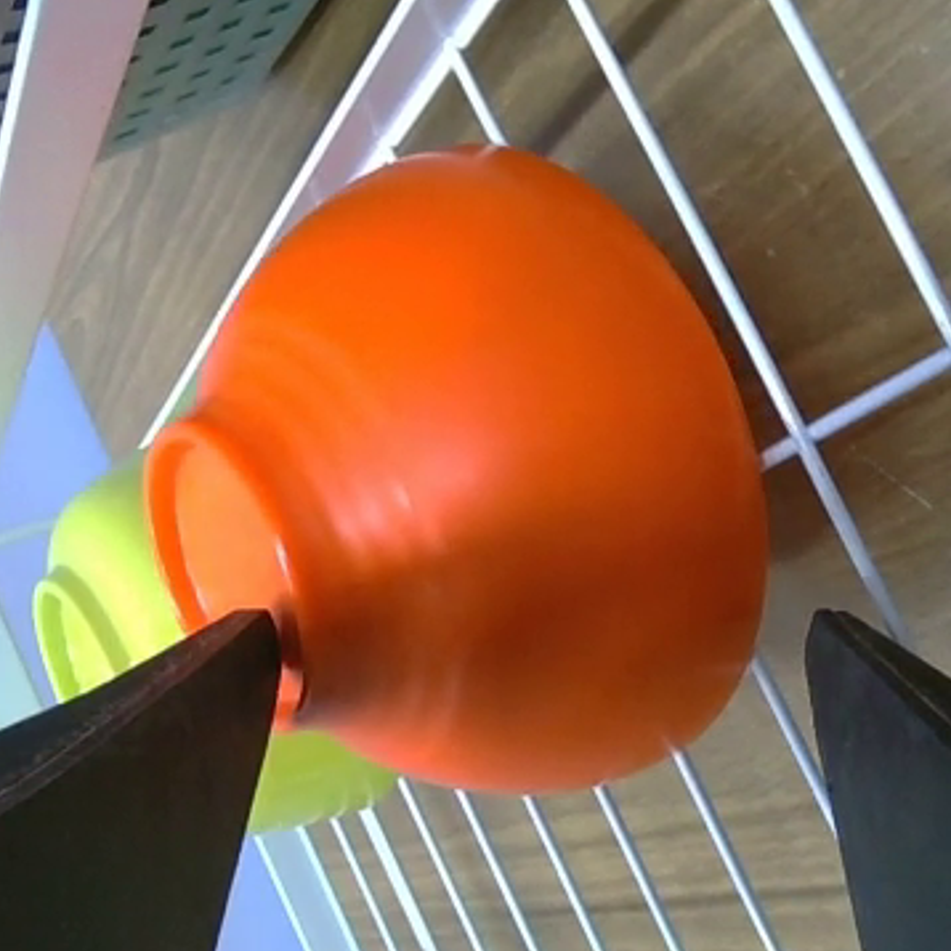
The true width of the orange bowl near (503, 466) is 10 cm.
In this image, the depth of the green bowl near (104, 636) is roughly 23 cm.
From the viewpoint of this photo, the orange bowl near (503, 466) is 14 cm away.
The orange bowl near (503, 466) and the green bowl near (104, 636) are 13 cm apart.
